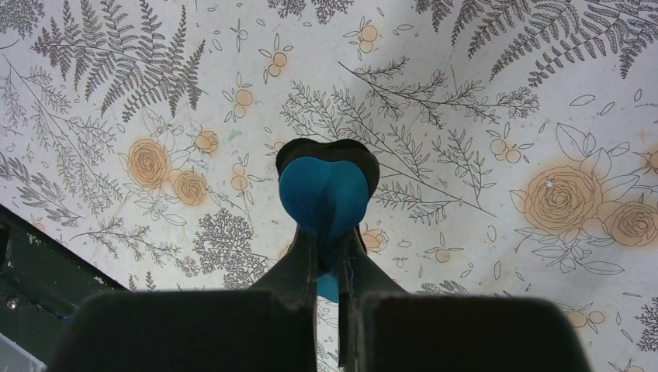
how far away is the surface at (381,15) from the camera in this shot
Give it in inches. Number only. 8.1
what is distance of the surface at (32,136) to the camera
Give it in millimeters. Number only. 287
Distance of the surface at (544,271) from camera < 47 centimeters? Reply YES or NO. YES
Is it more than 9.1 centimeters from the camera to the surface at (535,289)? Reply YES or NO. YES
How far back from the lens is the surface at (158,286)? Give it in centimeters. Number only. 28.3
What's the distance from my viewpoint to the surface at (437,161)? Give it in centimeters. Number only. 21.2
